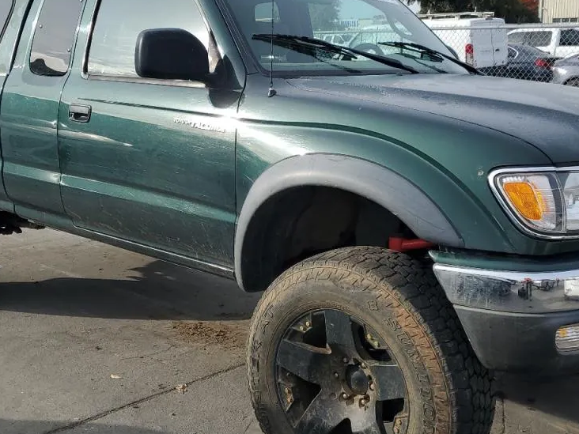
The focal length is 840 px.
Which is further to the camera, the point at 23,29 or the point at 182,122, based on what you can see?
the point at 23,29

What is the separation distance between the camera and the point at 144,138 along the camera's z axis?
348 centimetres

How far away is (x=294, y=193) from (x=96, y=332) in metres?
2.02

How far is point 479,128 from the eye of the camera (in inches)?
99.2

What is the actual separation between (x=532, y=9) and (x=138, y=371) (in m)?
74.5

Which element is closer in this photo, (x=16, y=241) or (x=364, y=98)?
(x=364, y=98)

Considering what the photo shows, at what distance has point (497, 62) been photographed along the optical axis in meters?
16.6

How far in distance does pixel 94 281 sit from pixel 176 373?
68.1 inches

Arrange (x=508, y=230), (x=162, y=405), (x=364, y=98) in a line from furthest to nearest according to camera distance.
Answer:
(x=162, y=405) > (x=364, y=98) > (x=508, y=230)

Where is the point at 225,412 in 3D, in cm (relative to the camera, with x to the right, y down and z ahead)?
(-27, 83, 354)

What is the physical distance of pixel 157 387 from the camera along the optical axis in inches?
150

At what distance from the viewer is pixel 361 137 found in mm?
2701

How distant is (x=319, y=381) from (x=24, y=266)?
364cm

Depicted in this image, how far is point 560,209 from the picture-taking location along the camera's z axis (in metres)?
2.40

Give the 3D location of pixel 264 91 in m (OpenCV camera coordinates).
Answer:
(-0.09, -0.47, 3.11)

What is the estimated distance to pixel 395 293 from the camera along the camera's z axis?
2.53m

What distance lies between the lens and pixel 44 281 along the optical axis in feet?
18.1

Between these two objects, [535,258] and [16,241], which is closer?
[535,258]

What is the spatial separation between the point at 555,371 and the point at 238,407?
1.58 meters

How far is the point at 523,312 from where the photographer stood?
2354 mm

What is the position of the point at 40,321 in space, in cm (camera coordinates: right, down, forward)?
(-139, 59, 470)

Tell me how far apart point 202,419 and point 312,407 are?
2.64 feet

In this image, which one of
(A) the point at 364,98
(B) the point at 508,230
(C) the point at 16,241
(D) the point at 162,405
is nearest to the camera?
(B) the point at 508,230
